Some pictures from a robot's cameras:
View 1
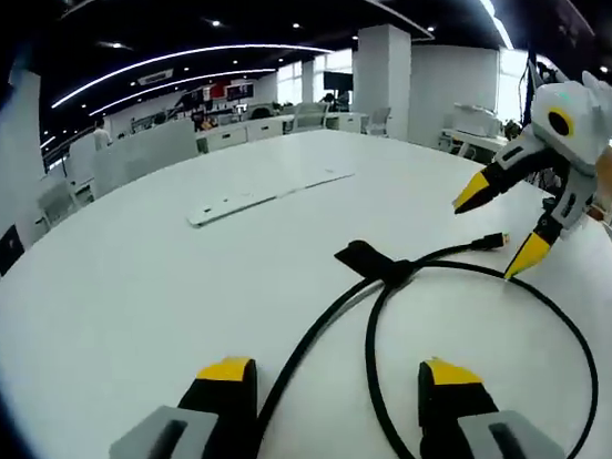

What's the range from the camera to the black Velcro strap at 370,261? 20.2 cm
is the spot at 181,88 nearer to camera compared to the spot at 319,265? no
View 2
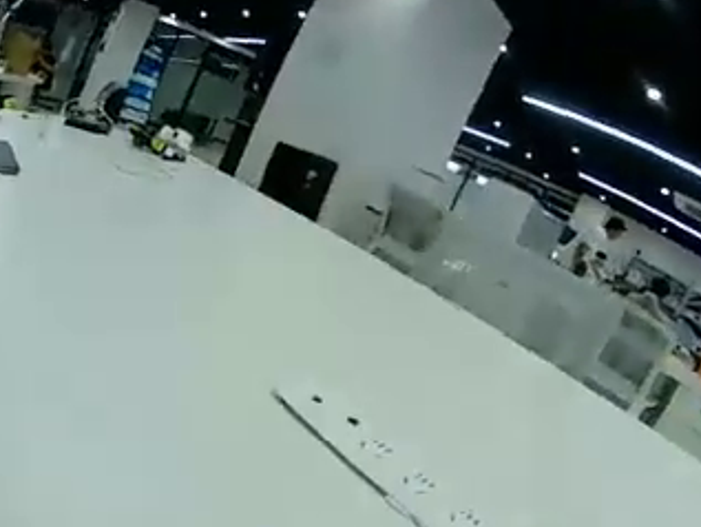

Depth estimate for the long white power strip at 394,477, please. 30.1 cm
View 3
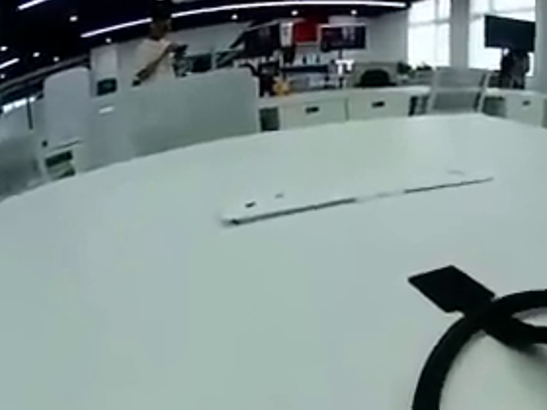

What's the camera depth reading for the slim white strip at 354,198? 39.9 cm
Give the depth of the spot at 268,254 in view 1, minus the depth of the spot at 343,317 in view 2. -37.0 cm
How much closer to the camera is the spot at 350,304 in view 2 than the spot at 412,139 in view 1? 381.4 cm
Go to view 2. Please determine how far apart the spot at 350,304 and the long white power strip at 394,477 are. 37.0 cm
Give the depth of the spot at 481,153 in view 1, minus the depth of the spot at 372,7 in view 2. -116.1 cm
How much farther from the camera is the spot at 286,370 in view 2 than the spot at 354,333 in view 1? 26.0 cm
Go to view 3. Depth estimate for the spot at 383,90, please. 241.8 cm
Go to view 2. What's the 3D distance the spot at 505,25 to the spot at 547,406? 353.6 cm
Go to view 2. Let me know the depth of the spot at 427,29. 282.0 cm
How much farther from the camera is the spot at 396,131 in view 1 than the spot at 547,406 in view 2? 317.5 cm
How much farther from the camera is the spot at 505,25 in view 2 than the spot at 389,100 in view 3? 83.2 cm
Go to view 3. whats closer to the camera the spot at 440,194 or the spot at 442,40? the spot at 440,194
